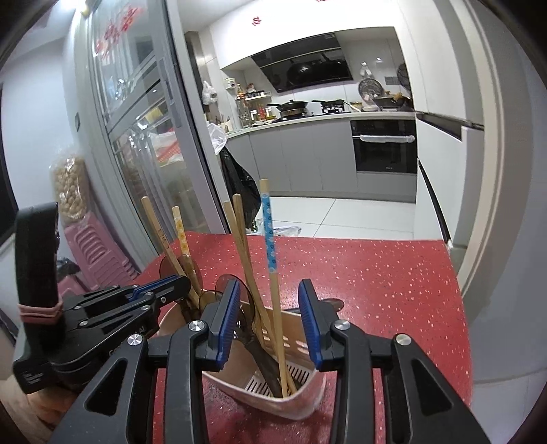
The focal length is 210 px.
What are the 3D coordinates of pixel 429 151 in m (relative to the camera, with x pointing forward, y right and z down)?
(0.616, 0.649, -0.330)

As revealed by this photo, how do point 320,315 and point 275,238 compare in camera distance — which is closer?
point 320,315

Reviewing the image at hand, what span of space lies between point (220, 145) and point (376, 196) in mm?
1462

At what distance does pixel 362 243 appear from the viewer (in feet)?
1.396

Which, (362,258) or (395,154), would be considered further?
(395,154)

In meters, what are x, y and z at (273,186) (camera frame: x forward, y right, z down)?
(2.208, 0.058, -0.497)

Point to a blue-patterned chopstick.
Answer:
(268, 232)

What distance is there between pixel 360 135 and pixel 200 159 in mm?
1430

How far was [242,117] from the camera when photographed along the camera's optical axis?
7.057ft

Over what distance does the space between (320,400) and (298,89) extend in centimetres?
245.5

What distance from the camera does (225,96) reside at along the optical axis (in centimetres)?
196.6

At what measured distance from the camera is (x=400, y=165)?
1402 mm

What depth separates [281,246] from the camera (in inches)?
19.34

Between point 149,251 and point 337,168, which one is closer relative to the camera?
point 149,251

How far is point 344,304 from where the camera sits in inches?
12.03

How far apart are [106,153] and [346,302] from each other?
47.06 inches

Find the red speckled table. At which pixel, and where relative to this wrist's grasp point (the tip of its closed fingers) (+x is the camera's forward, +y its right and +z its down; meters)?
(376,280), offset (0.197, 0.188, 0.046)

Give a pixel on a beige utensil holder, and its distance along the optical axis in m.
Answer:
(301, 393), 0.108 m

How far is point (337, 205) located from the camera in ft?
5.903

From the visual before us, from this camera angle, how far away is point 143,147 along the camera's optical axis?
639mm
